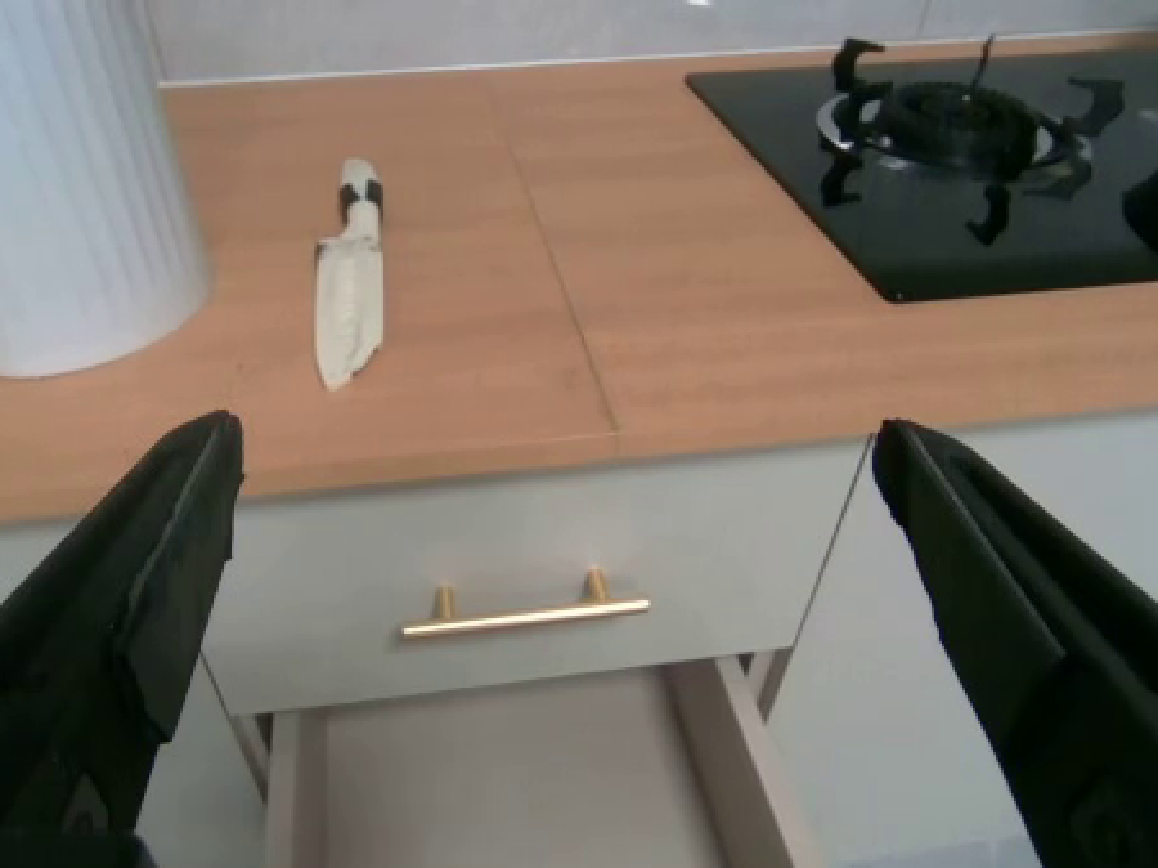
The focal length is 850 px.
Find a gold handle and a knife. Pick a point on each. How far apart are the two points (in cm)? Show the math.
Gold handle: pixel (521, 611), depth ≈ 44.4 cm
Knife: pixel (351, 271), depth ≈ 44.4 cm
Offset in the image plane ≈ 19.8 cm
Depth offset = 44.4 - 44.4 = 0.0 cm
Total distance = √(offset in the image plane² + depth offset²) = √(19.8² + 0.0²) = 19.8 cm
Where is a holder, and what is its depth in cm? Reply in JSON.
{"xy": [6, 181], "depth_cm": 34.5}
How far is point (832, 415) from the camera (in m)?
0.368
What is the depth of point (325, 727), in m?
0.612
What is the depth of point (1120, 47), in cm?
71.9
